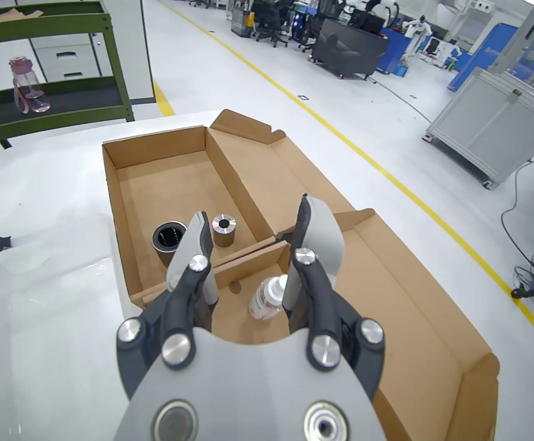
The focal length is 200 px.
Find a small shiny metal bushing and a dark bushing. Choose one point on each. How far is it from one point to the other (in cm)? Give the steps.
Small shiny metal bushing: at (223, 224), depth ~ 34.4 cm
Dark bushing: at (167, 234), depth ~ 30.3 cm
Difference across the image ~ 7.8 cm
Depth difference = 34.4 - 30.3 = 4.1 cm
Distance = sqrt(difference across the image**2 + depth difference**2) = sqrt(7.8**2 + 4.1**2) = 8.8 cm
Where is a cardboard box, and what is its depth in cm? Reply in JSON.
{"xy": [438, 391], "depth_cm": 25.1}
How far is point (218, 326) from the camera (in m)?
0.292
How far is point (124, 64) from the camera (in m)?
1.450
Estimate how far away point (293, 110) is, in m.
2.052
